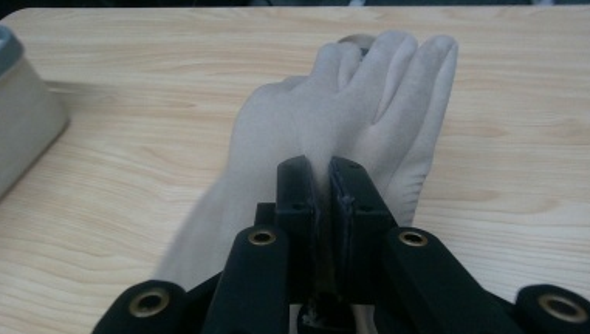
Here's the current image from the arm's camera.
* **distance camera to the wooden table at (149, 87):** 345 mm.
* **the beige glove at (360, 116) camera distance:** 144 mm.
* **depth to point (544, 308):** 54 mm.
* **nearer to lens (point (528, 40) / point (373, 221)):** Point (373, 221).
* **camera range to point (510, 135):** 253 mm.
